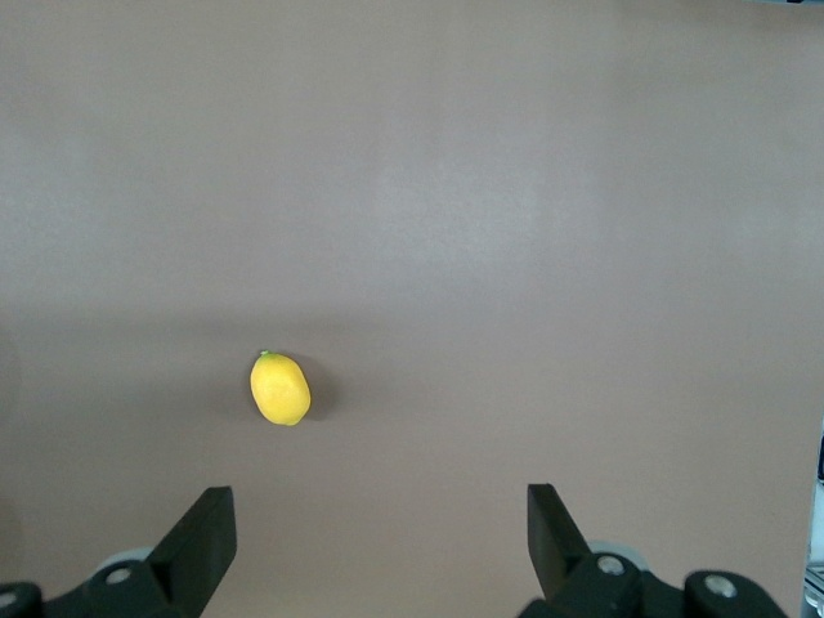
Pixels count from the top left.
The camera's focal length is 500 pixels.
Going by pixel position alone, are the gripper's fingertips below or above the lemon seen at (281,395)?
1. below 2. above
1
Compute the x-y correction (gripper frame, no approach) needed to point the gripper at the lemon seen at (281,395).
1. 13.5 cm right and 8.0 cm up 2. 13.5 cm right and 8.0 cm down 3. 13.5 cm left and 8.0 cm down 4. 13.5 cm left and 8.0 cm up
3
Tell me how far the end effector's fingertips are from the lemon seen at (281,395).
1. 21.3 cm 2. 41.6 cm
2
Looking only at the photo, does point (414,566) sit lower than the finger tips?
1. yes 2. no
1
